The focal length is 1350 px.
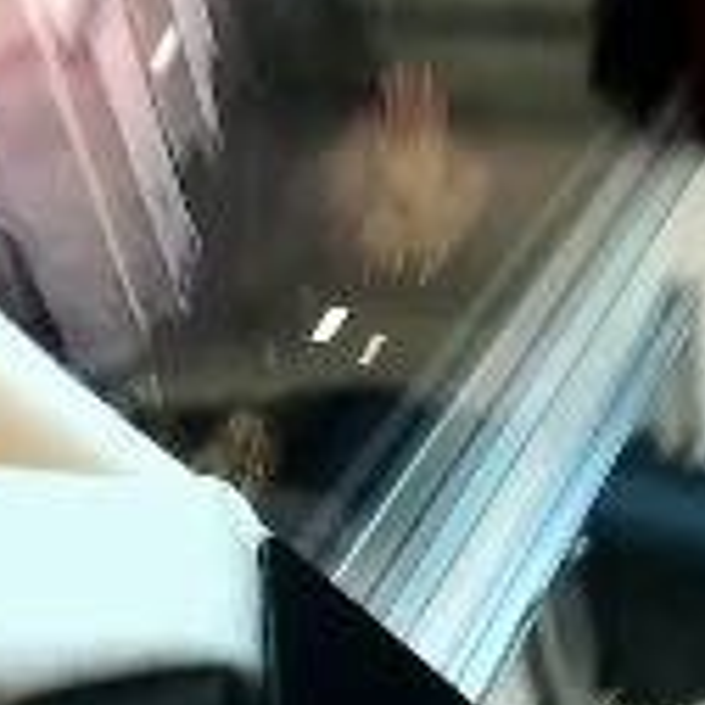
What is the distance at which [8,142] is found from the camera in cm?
30.7

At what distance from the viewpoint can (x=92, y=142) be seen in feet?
1.096

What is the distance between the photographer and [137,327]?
36.4cm

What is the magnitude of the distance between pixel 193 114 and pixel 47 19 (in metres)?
0.066

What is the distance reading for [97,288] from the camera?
34.5 centimetres

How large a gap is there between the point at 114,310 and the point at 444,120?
0.205 meters

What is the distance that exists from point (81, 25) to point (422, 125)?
0.653 feet

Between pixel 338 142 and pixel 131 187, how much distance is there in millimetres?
113

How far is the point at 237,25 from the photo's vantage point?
1.256 feet

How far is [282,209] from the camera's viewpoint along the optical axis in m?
0.422

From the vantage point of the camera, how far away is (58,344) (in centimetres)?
33.5

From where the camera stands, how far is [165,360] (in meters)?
0.379

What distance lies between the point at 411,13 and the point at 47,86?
0.195m

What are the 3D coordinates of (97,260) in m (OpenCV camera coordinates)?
(-0.066, -0.024, 0.344)

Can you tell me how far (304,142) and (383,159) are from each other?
2.21 inches

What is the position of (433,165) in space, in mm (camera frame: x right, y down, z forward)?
(30, -71, 514)

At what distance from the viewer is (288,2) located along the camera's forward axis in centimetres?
40.5

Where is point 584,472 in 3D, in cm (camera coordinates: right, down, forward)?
(12.2, 6.3, 72.1)
